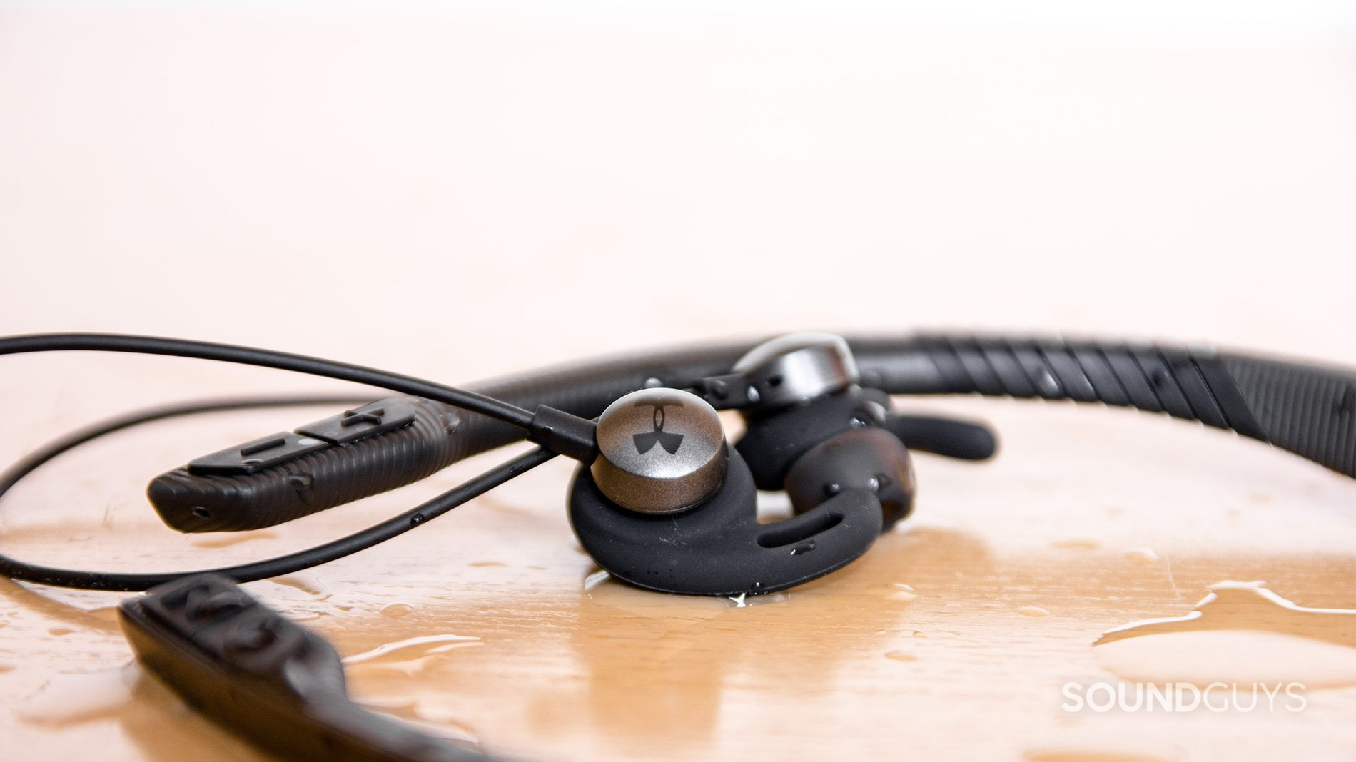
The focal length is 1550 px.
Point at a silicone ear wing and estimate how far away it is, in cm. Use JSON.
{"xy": [721, 540], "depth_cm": 14.5}
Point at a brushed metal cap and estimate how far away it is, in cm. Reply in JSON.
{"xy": [659, 451], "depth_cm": 14.3}
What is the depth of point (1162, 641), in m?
0.140
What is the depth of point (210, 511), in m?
0.138
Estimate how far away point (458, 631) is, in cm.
14.0
